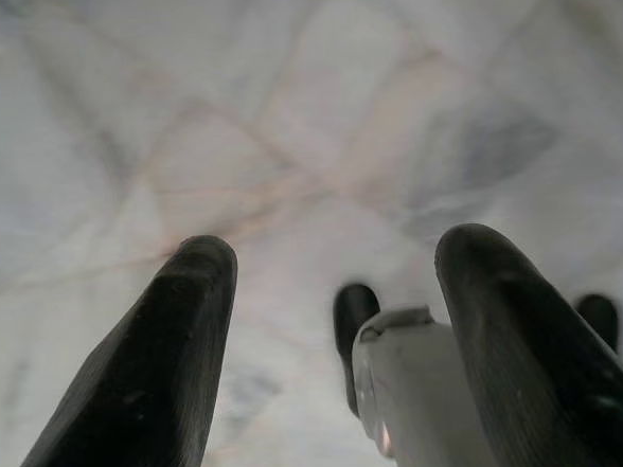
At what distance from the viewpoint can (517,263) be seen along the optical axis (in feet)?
0.27

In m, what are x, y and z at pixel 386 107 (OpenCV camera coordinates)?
(0.108, -0.182, 0.622)

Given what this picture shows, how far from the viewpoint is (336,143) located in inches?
24.73

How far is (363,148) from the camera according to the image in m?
0.62

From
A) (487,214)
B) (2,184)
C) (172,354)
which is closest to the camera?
(172,354)

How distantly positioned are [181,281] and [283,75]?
613 mm

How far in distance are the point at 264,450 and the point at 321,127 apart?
0.49 metres

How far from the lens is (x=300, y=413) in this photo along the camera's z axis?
0.64 metres

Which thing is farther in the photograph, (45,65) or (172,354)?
(45,65)

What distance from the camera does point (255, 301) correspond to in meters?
0.64

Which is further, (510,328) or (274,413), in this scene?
(274,413)

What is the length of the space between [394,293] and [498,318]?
0.57 metres

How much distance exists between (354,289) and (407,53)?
14.12 inches

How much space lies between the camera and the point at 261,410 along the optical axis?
0.64 meters

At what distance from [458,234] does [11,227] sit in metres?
0.88

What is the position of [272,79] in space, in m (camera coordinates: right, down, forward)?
(-0.057, -0.228, 0.638)

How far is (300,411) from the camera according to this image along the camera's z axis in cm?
63.7

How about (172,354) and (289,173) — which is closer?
(172,354)

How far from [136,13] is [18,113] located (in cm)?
29.7

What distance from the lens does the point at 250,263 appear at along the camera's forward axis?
639 mm

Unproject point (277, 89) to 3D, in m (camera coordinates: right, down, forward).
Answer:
(-0.051, -0.213, 0.636)

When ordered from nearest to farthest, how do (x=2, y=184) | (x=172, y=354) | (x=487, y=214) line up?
1. (x=172, y=354)
2. (x=487, y=214)
3. (x=2, y=184)

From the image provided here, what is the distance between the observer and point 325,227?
632 mm
